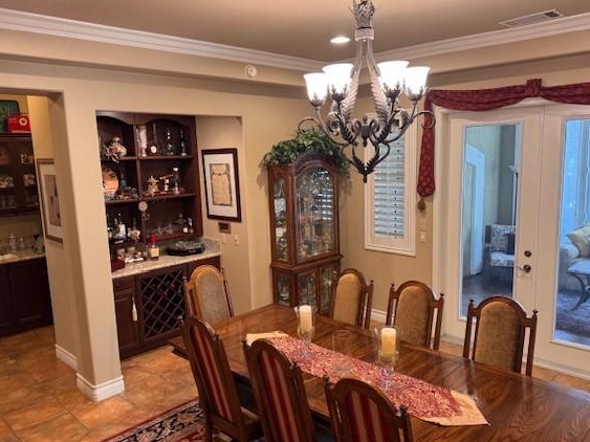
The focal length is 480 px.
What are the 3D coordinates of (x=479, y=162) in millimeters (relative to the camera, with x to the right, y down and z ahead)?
(1704, -537, 4423)

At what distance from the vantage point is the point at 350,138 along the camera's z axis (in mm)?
2557

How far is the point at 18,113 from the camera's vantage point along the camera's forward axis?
222 inches

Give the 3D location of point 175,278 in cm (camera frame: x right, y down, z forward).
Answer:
(-123, 59, 494)

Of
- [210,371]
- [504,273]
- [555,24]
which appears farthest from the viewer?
[504,273]

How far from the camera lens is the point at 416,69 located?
97.6 inches

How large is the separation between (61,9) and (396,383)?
2.90m

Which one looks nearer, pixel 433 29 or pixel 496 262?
pixel 433 29

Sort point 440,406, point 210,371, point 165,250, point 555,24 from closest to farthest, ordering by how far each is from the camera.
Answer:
1. point 440,406
2. point 210,371
3. point 555,24
4. point 165,250

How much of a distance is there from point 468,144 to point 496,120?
33 centimetres

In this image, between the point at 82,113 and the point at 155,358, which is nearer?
the point at 82,113

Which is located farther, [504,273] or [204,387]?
[504,273]

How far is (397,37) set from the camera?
3.88 meters

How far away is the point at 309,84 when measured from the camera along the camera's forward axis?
8.65 feet

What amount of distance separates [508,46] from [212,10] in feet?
7.69

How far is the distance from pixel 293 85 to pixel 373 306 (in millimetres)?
2585

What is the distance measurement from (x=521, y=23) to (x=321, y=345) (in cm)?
273

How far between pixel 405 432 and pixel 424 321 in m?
1.53

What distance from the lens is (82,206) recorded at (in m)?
3.66

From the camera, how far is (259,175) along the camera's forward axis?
16.0ft

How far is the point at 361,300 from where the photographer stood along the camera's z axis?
3422mm

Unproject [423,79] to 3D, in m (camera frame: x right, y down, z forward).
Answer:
(0.67, -0.74, 2.51)

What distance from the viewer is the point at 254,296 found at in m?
4.96
